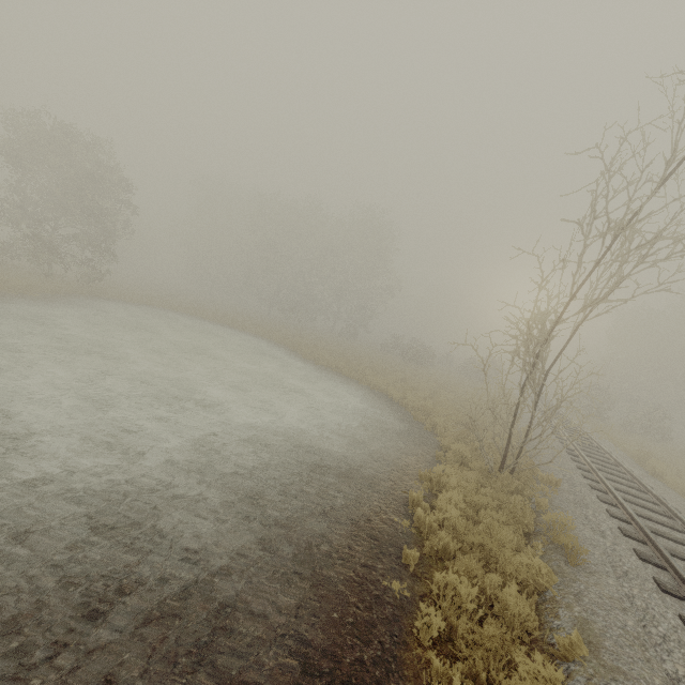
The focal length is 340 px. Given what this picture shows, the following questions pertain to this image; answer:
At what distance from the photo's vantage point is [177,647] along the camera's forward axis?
3666 millimetres

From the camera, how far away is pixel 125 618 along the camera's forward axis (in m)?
3.83

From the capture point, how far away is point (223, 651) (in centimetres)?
374

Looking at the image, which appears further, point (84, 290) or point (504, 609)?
point (84, 290)

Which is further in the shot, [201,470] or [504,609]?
[201,470]

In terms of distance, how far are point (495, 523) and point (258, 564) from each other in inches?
176

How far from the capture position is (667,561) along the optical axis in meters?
6.70

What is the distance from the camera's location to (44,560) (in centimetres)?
426

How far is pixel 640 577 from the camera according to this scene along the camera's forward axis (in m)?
6.12

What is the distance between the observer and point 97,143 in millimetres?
27266

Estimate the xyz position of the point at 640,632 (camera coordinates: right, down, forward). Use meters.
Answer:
(4.29, 4.16, 4.93)

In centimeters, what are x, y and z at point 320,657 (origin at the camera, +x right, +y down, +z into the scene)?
(-25, 362, 393)

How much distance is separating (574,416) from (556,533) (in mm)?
26717

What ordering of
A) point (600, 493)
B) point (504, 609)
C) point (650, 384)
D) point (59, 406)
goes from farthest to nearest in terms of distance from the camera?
point (650, 384) > point (600, 493) > point (59, 406) > point (504, 609)

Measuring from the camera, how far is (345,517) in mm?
6770

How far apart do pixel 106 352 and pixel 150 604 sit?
12.1 m

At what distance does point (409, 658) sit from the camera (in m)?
4.18

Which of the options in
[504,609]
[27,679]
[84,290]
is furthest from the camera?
[84,290]

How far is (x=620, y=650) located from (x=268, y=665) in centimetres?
454

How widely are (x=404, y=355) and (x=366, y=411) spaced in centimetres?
2326

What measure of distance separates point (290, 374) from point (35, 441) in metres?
12.3

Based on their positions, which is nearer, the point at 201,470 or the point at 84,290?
the point at 201,470
